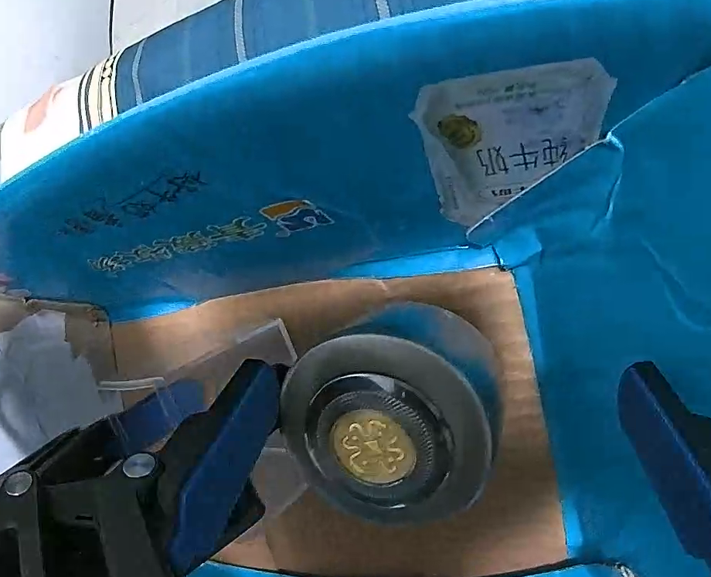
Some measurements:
Input: Where along the depth axis is pixel (372, 491), counting from the camera?
Output: roughly 5.3 inches
Input: Where along the depth axis is pixel (639, 322), counting from the camera?
Output: roughly 4.3 inches
Input: Where along the depth axis is pixel (640, 45), counting from the camera?
Output: roughly 2.5 inches
Input: Where along the depth axis is pixel (497, 167), counting from the camera?
Output: roughly 4.4 inches
Input: Where along the depth axis is pixel (449, 306), counting from the camera?
Output: roughly 7.1 inches
Input: Where along the depth axis is pixel (358, 255), counting from the camera?
Output: roughly 6.9 inches
Input: please estimate depth for pixel (259, 216)
Output: roughly 5.4 inches
Input: how far pixel (372, 491) from pixel (640, 45)
Output: roughly 5.2 inches
